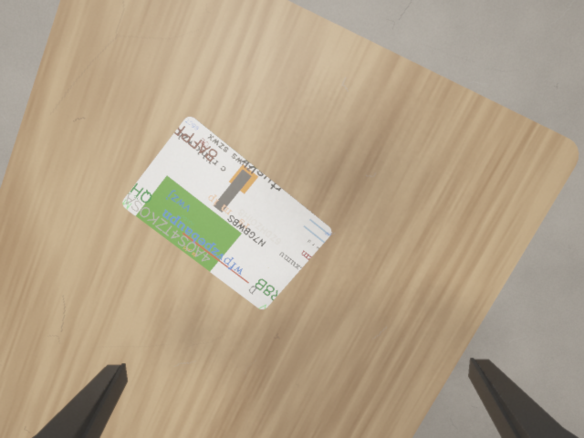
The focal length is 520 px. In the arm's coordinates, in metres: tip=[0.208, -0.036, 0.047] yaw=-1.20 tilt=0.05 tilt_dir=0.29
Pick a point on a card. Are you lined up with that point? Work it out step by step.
Card: at (225, 213)
Going straight down, the gripper lands at: (293, 224)
Error right in the image ≈ -0.032 m
Error up in the image ≈ 0.006 m
Image right, in the arm's axes = (cos(yaw), sin(yaw)) = (cos(-1.20), sin(-1.20)) = (0.362, -0.932)
Image up, in the arm's axes = (-sin(yaw), cos(yaw)) = (0.932, 0.362)
Move = error right × image right + error up × image up = -0.032 × (0.362, -0.932) + 0.006 × (0.932, 0.362) = (-0.006, 0.032) m
Goal = tip + move = (0.208, -0.036) + (-0.006, 0.032) = (0.202, -0.004) m
Distance to move = √((-0.006)² + 0.032²) = 0.033 m
Lined up (within 0.02 m)? 0.033 ≥ 0.02, so no
